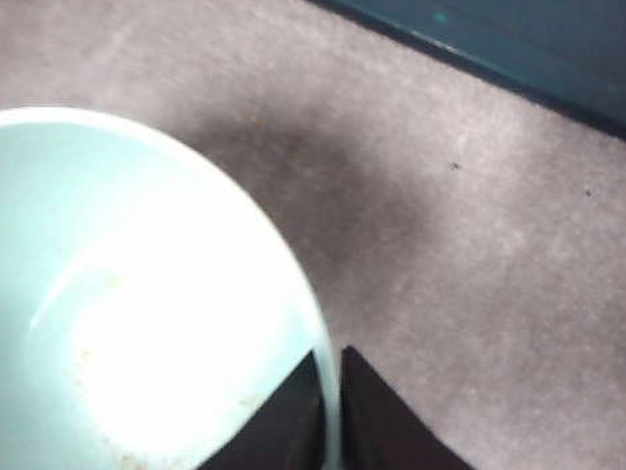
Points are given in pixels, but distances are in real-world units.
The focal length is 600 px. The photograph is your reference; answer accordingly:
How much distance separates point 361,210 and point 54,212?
7.9 cm

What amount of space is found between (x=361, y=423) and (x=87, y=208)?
0.307ft

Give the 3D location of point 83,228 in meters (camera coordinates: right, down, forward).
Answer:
(-0.059, -0.002, 0.157)

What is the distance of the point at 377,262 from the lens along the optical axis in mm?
164

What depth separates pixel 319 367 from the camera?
10.3cm

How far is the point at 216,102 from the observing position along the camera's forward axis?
7.04 inches

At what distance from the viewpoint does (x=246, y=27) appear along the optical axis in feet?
0.589

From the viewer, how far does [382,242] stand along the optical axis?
16.5cm

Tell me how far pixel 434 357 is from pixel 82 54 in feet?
0.460

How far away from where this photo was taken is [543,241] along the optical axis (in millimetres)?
156

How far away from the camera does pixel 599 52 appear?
15.4cm

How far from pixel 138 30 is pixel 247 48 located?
3.6cm

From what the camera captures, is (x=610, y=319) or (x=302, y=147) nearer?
(x=610, y=319)

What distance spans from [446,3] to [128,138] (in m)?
0.096

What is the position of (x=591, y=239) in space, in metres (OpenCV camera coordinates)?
(0.072, 0.001, 0.154)

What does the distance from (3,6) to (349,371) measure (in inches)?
6.70

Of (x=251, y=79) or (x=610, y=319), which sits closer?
(x=610, y=319)

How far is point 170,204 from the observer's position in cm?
14.8

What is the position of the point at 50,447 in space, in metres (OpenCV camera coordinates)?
(-0.070, 0.057, 0.164)

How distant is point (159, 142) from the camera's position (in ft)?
0.372
